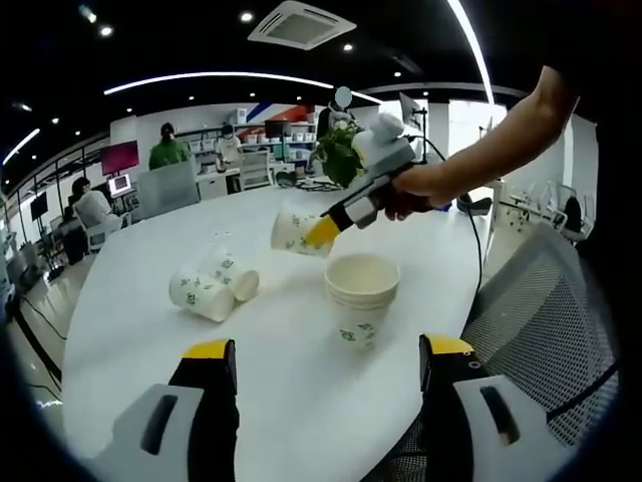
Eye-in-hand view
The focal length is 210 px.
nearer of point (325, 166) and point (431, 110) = Point (325, 166)
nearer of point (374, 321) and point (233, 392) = Point (233, 392)
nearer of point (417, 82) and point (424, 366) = Point (424, 366)
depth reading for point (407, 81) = 3929 millimetres
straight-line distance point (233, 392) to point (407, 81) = 5959 millimetres
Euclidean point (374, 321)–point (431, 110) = 6223 millimetres
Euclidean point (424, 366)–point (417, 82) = 5827 millimetres
